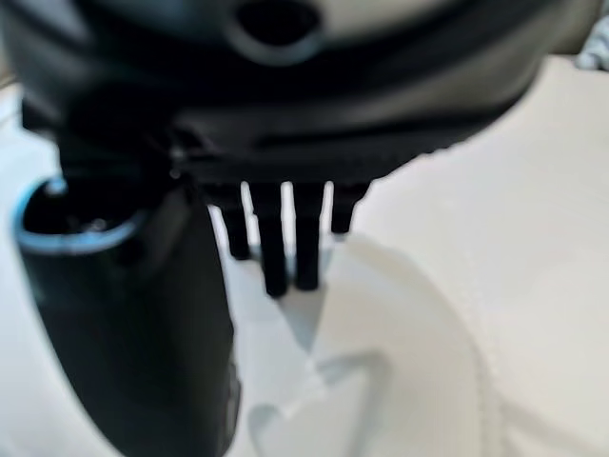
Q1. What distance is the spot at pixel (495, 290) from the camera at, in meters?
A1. 0.165 meters from the camera.

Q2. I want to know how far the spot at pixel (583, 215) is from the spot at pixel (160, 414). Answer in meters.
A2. Straight line: 0.253 meters.

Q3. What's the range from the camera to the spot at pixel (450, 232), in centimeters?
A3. It's 19.4 centimeters away.

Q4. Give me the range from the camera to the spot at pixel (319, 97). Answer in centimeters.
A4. Around 4.6 centimeters.

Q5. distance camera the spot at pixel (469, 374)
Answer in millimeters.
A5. Looks like 143 millimeters.

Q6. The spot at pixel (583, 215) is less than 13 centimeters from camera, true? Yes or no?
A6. No

